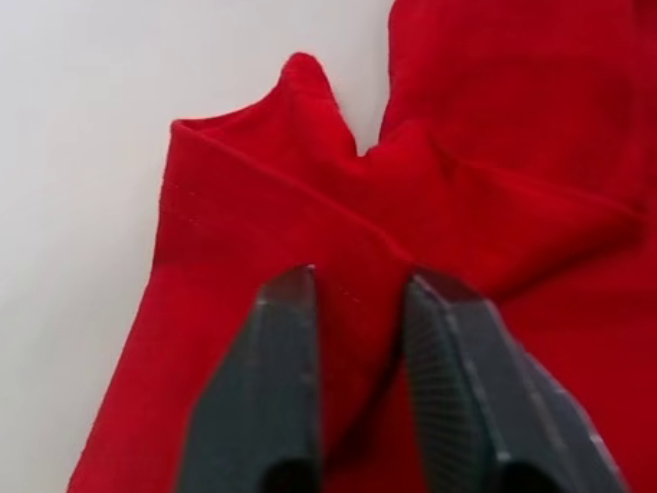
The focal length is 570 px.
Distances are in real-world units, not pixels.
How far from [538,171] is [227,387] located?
0.248ft

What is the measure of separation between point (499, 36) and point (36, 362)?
0.132m

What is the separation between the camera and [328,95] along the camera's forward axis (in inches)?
5.31

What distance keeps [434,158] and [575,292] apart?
1.42 inches

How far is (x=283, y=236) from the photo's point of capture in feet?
0.358

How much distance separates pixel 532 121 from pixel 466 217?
2.6cm

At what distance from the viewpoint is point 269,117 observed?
133 mm

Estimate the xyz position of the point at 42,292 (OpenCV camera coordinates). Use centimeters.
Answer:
(-7.6, 1.2, 14.5)

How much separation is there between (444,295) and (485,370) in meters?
0.017

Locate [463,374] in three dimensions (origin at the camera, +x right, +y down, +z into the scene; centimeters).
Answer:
(1.5, 1.4, 6.5)

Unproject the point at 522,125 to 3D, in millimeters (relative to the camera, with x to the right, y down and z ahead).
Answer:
(39, -24, 116)

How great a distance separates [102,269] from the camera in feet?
0.462

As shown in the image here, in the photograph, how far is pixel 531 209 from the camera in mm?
104

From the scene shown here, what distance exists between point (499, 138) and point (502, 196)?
0.051ft

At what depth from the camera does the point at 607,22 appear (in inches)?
4.71

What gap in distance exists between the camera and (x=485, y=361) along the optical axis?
6.6 centimetres

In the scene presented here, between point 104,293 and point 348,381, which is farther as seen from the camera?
point 104,293

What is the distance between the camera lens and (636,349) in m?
0.096

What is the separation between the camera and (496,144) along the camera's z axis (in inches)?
4.55

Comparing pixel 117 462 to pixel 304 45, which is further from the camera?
pixel 304 45

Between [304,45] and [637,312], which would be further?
[304,45]
